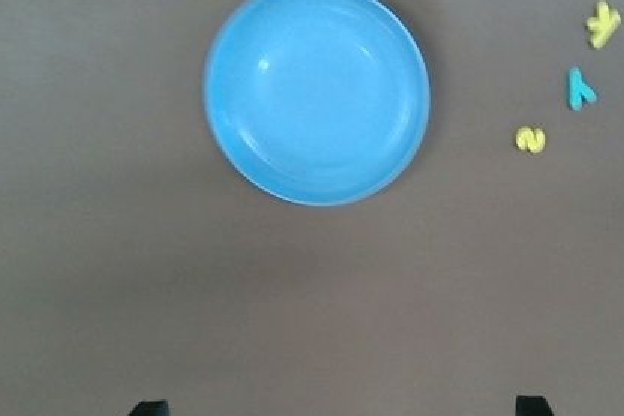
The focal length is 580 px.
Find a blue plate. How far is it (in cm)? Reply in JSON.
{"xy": [315, 77], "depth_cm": 52.8}
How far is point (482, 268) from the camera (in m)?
0.577
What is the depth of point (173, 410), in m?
0.622
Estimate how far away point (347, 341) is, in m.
0.598
